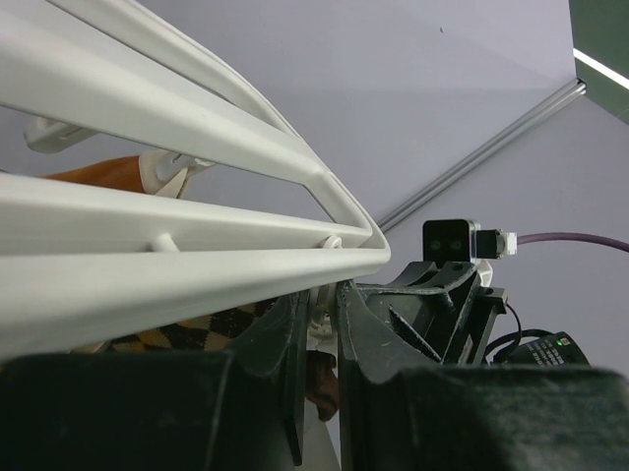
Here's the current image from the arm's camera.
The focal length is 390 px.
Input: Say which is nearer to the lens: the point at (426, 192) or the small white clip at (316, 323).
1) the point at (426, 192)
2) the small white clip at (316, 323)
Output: 2
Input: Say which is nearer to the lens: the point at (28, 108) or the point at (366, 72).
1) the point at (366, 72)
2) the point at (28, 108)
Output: 2
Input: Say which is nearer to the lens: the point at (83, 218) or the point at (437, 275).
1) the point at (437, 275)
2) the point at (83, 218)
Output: 2
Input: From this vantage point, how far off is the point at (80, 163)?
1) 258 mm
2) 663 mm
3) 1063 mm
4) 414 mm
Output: 2
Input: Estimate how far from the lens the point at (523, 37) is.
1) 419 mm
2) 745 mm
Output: 2
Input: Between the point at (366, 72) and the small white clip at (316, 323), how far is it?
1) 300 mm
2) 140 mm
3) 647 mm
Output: 3
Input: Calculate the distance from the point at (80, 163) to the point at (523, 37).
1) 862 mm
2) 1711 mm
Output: 1
